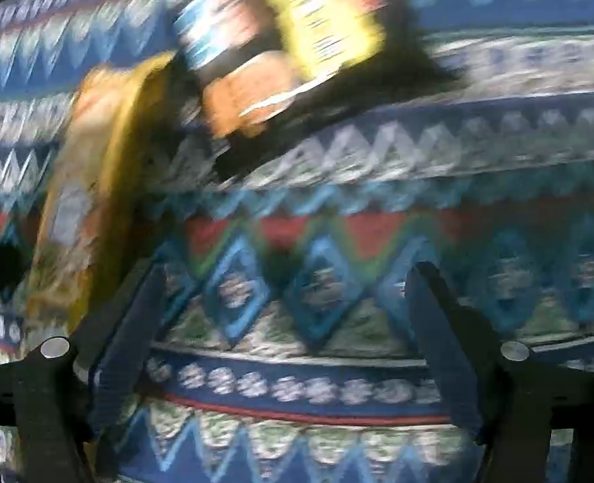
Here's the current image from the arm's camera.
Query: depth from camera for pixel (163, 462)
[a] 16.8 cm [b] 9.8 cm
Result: [a] 16.8 cm
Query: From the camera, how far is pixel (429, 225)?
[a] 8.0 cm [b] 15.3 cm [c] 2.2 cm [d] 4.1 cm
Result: [b] 15.3 cm
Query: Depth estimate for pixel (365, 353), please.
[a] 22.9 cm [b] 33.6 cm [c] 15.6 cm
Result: [c] 15.6 cm
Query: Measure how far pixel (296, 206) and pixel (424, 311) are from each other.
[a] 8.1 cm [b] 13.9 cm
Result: [a] 8.1 cm
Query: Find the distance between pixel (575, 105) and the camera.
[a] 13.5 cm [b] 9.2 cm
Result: [a] 13.5 cm
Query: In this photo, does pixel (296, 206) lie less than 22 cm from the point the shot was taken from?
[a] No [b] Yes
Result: [b] Yes
